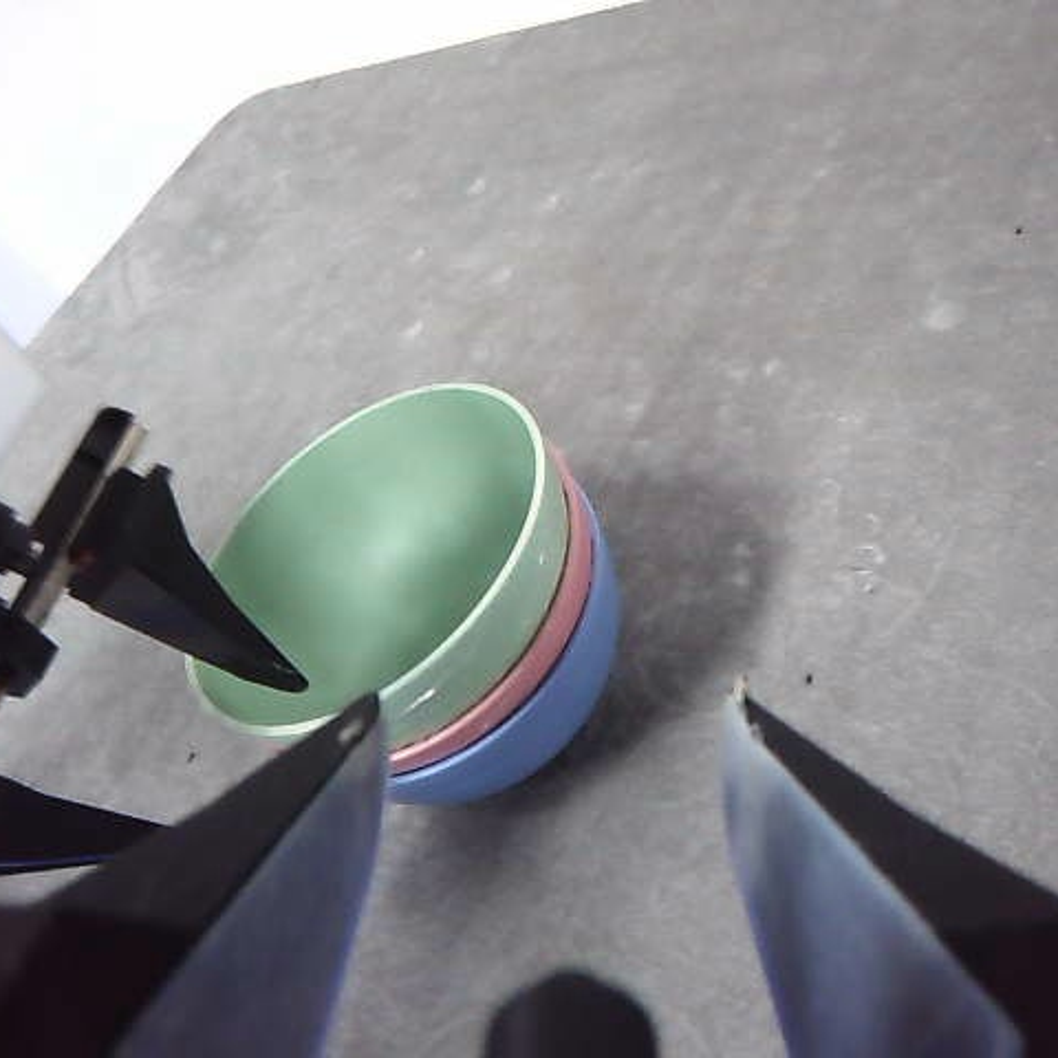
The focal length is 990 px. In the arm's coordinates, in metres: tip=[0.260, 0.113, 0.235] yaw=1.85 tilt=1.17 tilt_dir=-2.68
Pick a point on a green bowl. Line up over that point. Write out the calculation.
Green bowl: pixel (395, 541)
Where the gripper would land: below the picture
Gap right in the picture ≈ -0.134 m
Gap up in the picture ≈ 0.209 m
Picture right, in the arm's axes = (cos(yaw), sin(yaw)) = (cos(1.85), sin(1.85)) = (-0.276, 0.961)
Picture up, in the arm's axes = (-sin(yaw), cos(yaw)) = (-0.961, -0.276)
Move = gap right · picture right + gap up · picture up = -0.134 · (-0.276, 0.961) + 0.209 · (-0.961, -0.276) = (-0.164, -0.186) m
Target = tip + move = (0.260, 0.113) + (-0.164, -0.186) = (0.096, -0.073) m
Length of the move = √((-0.164)² + (-0.186)²) = 0.248 m
Lined up before the move (within 0.02 m)? 0.248 ≥ 0.02, so no
